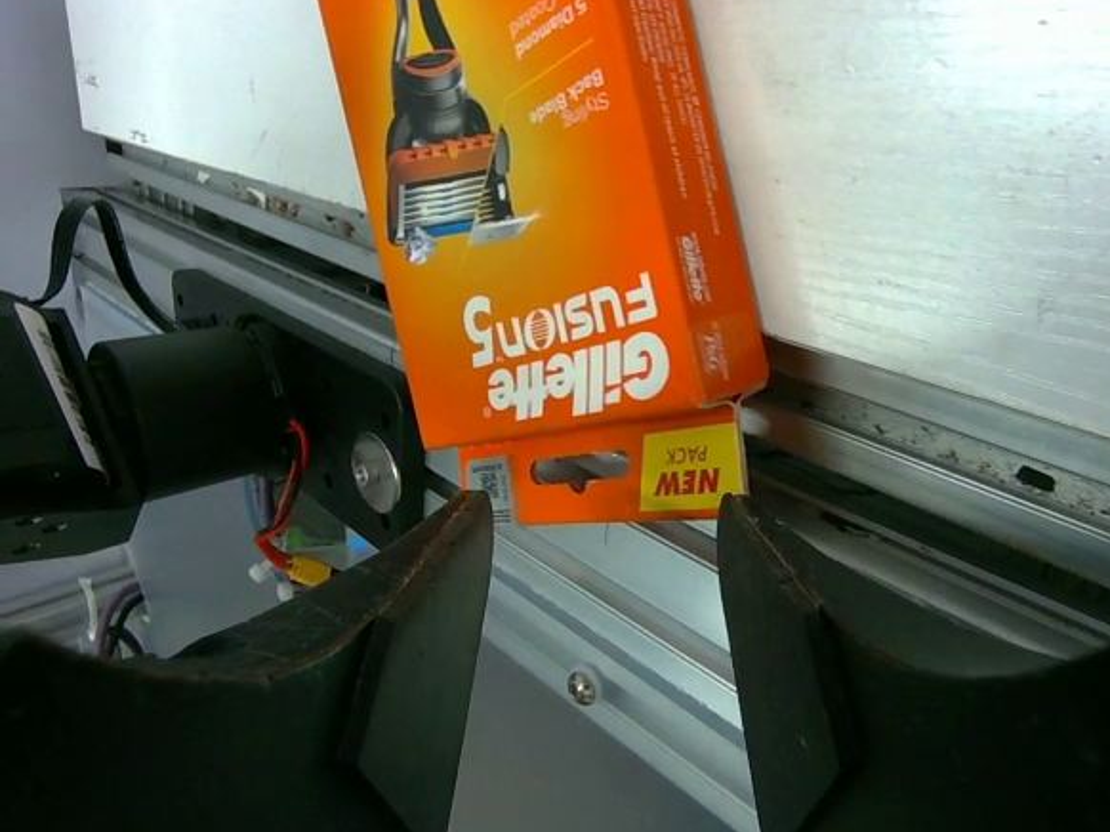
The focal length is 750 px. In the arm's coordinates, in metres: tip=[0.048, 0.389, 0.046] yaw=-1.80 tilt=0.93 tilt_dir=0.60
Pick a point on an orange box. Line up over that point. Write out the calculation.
Orange box: at (523, 88)
Spot straight below the gripper: (665, 470)
Error right in the image ≈ -0.035 m
Error up in the image ≈ 0.080 m
Image right, in the arm's axes = (cos(yaw), sin(yaw)) = (cos(-1.80), sin(-1.80)) = (-0.227, -0.974)
Image up, in the arm's axes = (-sin(yaw), cos(yaw)) = (0.974, -0.227)
Move = error right × image right + error up × image up = -0.035 × (-0.227, -0.974) + 0.080 × (0.974, -0.227) = (0.086, 0.016) m
Goal = tip + move = (0.048, 0.389) + (0.086, 0.016) = (0.134, 0.405) m
Distance to move = √(0.086² + 0.016²) = 0.087 m
Lined up to begin with (within 0.02 m)? 0.087 ≥ 0.02, so no
